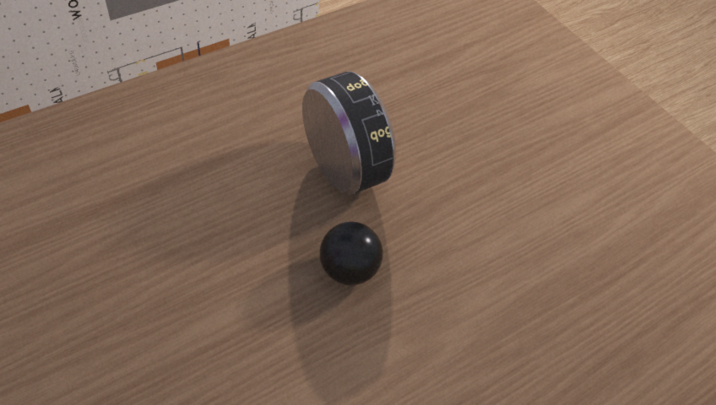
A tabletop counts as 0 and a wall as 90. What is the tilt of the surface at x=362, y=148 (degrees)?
55 deg
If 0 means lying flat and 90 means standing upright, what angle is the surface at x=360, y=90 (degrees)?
3 deg
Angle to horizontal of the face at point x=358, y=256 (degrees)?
39 deg
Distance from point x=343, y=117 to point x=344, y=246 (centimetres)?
8.6 centimetres
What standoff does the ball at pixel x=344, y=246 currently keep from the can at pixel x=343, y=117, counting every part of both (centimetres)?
2.7 centimetres
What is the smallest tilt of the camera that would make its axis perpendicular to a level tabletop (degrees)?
38 deg
